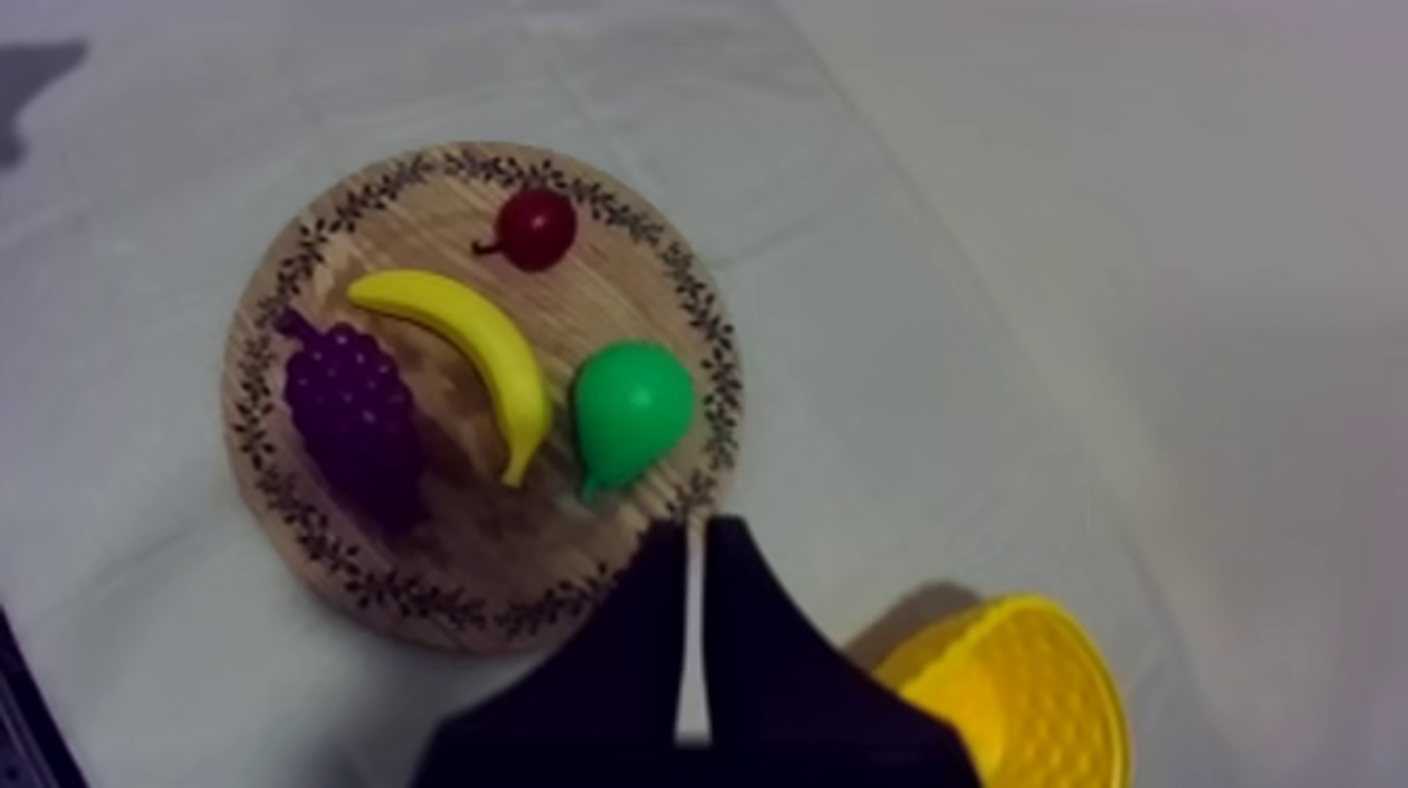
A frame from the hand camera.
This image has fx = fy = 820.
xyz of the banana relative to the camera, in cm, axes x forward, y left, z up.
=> (42.8, 11.9, 1.8)
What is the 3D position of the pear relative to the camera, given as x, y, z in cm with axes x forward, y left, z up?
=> (42.2, 5.1, -0.7)
